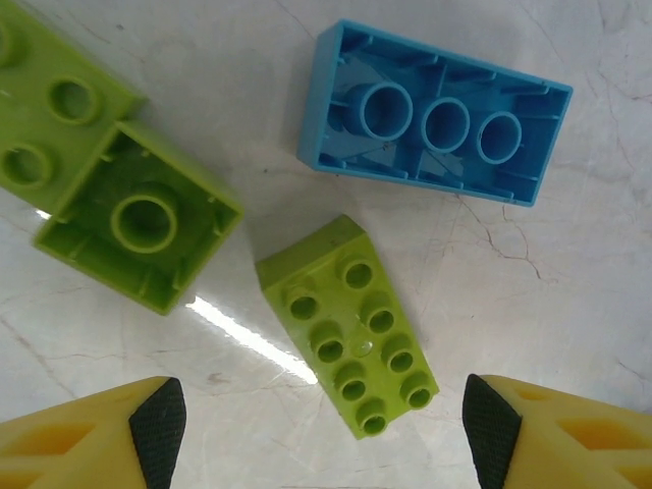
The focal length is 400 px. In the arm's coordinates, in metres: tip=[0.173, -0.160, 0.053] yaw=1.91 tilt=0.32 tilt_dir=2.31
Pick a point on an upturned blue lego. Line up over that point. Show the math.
Upturned blue lego: pixel (436, 125)
Going straight down, the gripper lands at: (303, 353)
Gap right in the picture ≈ 0.038 m
Gap up in the picture ≈ 0.059 m
Picture right, in the arm's axes = (cos(yaw), sin(yaw)) = (cos(1.91), sin(1.91)) = (-0.333, 0.943)
Picture up, in the arm's axes = (-sin(yaw), cos(yaw)) = (-0.943, -0.333)
Move = gap right * picture right + gap up * picture up = 0.038 * (-0.333, 0.943) + 0.059 * (-0.943, -0.333) = (-0.068, 0.016) m
Target = tip + move = (0.173, -0.160) + (-0.068, 0.016) = (0.105, -0.144) m
Length of the move = sqrt((-0.068)^2 + 0.016^2) = 0.070 m
Lined up before the move (within 0.02 m)? 0.070 >= 0.02, so no
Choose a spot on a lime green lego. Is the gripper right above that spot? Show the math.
Lime green lego: pixel (348, 326)
Going straight down, the gripper lands at: (303, 353)
Gap right in the picture ≈ 0.014 m
Gap up in the picture ≈ 0.006 m
Picture right, in the arm's axes = (cos(yaw), sin(yaw)) = (cos(1.91), sin(1.91)) = (-0.333, 0.943)
Picture up, in the arm's axes = (-sin(yaw), cos(yaw)) = (-0.943, -0.333)
Move = gap right * picture right + gap up * picture up = 0.014 * (-0.333, 0.943) + 0.006 * (-0.943, -0.333) = (-0.010, 0.011) m
Target = tip + move = (0.173, -0.160) + (-0.010, 0.011) = (0.163, -0.149) m
Length of the move = sqrt((-0.010)^2 + 0.011^2) = 0.015 m
Lined up (within 0.02 m)? 0.015 < 0.02, so yes
